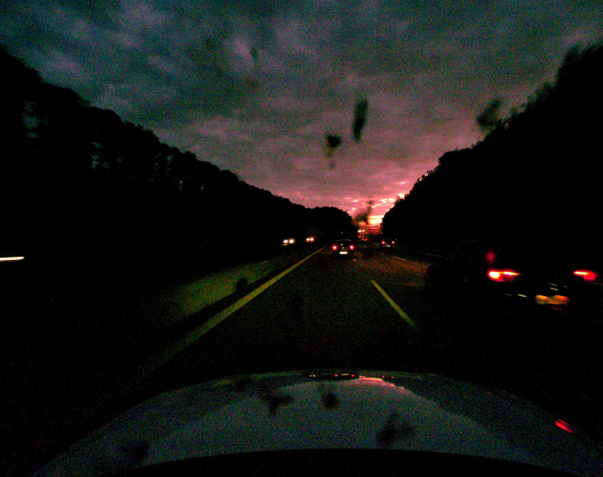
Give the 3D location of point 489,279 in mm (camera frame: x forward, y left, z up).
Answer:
(5237, -2926, -641)

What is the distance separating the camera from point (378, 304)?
7833 mm

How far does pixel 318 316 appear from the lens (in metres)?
6.76

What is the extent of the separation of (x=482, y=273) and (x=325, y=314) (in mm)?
3049

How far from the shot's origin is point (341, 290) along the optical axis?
9.98 meters

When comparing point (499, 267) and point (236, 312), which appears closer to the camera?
point (499, 267)

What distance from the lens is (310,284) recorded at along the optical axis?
1144 cm

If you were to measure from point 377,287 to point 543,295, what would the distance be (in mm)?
6575

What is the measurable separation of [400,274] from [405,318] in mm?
7945

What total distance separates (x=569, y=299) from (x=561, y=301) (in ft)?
0.29

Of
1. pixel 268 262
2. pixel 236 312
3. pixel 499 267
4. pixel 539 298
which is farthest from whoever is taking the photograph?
pixel 268 262

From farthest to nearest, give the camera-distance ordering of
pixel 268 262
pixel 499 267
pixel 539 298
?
pixel 268 262, pixel 499 267, pixel 539 298

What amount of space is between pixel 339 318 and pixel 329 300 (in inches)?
75.4

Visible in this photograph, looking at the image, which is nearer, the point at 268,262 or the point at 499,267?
the point at 499,267

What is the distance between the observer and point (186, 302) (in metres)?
7.16

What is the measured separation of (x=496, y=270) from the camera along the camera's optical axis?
17.0ft

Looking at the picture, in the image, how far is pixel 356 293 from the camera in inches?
376

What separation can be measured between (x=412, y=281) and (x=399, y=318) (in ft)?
19.2

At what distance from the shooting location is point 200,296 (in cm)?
793

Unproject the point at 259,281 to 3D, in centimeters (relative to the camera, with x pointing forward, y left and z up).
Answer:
(1258, 149, -151)

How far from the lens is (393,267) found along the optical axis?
17.7 metres

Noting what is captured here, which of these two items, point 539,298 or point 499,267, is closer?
point 539,298

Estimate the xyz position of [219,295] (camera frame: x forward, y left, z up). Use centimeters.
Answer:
(887, 203, -141)
